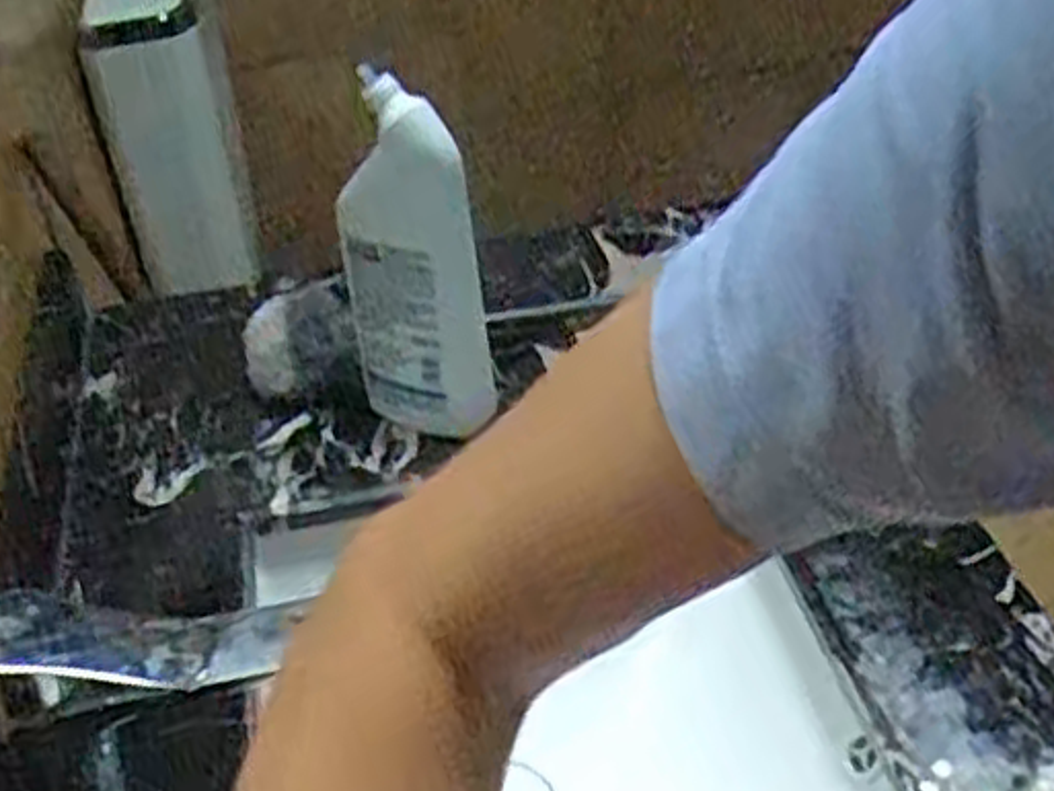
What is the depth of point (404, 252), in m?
0.751
